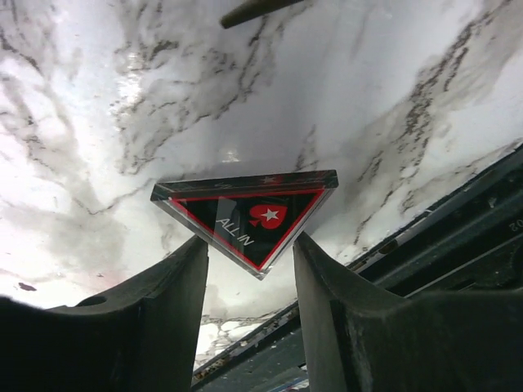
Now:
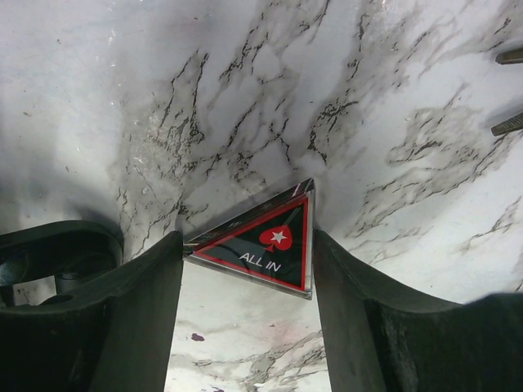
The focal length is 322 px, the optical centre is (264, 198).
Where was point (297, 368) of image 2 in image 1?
hidden
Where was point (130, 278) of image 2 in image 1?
on the gripper
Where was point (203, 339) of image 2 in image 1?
[34, 289]
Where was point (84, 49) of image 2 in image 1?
out of view
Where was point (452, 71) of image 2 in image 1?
out of view
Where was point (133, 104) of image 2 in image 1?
out of view
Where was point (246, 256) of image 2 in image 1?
moved
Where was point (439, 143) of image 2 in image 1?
[175, 44]
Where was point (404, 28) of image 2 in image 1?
out of view
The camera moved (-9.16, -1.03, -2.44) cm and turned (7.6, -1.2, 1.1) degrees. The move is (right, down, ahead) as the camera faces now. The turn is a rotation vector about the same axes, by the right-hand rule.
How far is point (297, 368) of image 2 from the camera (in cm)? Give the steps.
Match in image 1: hidden, so can't triangulate
Estimated depth ≈ 22.7 cm
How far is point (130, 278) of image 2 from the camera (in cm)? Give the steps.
Match in image 1: it moves with the camera, so can't triangulate
Estimated depth ≈ 9.1 cm
